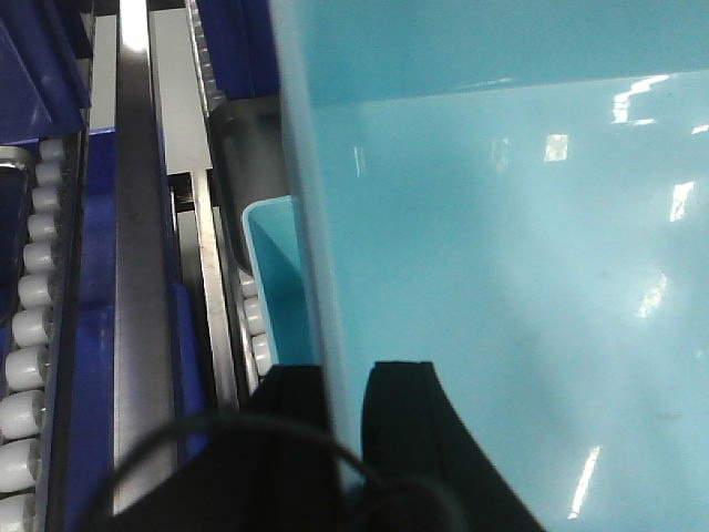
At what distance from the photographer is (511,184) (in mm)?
218

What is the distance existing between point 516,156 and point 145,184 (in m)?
0.34

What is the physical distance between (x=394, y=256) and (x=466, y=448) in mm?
130

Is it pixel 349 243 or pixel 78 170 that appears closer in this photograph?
pixel 349 243

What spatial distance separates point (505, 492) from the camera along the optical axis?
7.2 cm

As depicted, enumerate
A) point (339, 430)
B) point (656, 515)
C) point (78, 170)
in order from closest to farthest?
point (339, 430), point (656, 515), point (78, 170)

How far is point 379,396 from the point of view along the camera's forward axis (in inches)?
3.72

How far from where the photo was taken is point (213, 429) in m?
0.09

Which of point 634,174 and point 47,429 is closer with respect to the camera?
point 634,174

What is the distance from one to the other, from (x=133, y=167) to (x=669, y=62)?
1.306 ft

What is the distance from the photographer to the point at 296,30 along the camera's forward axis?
18.0cm

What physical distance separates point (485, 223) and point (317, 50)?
0.09 m

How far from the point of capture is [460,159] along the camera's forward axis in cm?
21.8

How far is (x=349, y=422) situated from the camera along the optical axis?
0.310ft

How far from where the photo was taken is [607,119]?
0.23 metres

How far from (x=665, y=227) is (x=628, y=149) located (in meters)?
0.03

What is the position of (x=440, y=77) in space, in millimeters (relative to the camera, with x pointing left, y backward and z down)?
(-38, -214, -64)

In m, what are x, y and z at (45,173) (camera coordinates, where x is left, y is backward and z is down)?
(0.290, -0.542, -0.066)

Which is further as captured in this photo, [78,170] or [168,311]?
[78,170]

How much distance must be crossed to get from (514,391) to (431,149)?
9.6 cm

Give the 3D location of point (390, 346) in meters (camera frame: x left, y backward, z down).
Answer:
(-0.017, -0.195, 0.037)

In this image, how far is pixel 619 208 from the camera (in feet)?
0.71

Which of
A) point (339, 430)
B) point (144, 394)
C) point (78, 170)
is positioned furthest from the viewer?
point (78, 170)
